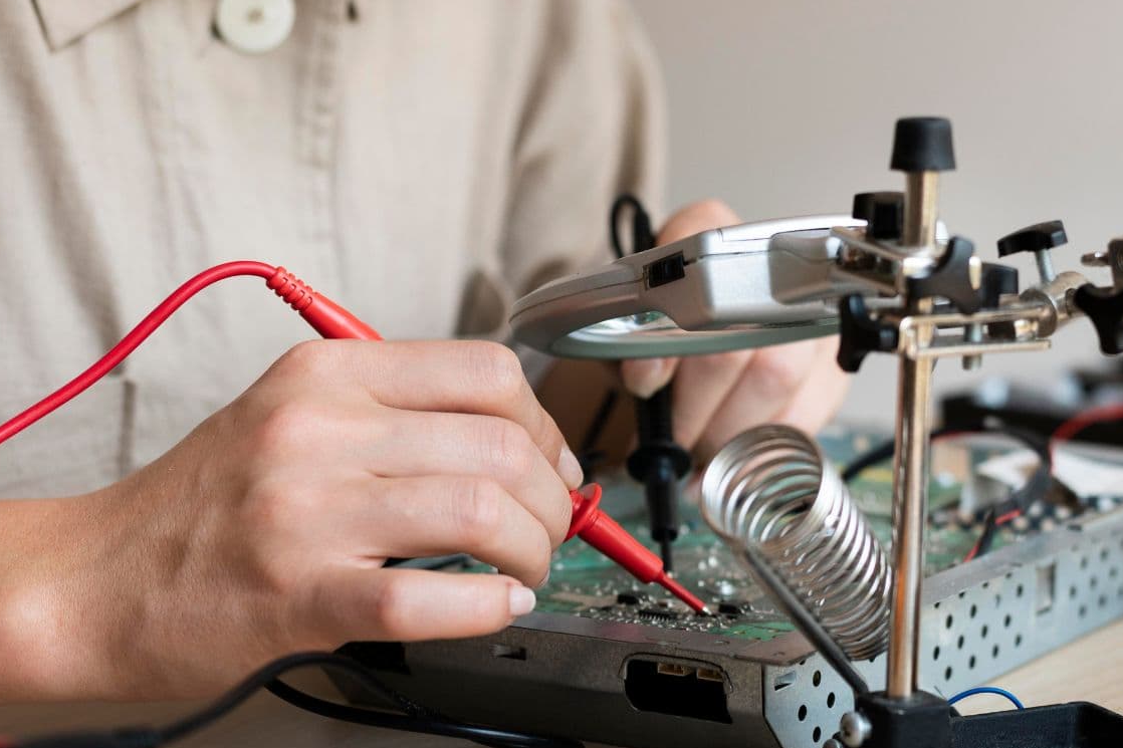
- distance from camera to the metal upright rod at [911, 448], in centimeters? Digits only.
= 62.2
- Would you say pixel [87, 18] is behind pixel [474, 496], depth-wise, from the camera's view? Yes or no?
= Yes
- How far back from the lens is pixel [221, 652], in centimeters? Digits only.
= 68.6
- What's the distance from my viewpoint to pixel [346, 466], in centimeters? Digits only.
= 68.3
- The metal upright rod at [911, 448] is how far from pixel [87, 18], in centimeters? Digits only.
= 45.5
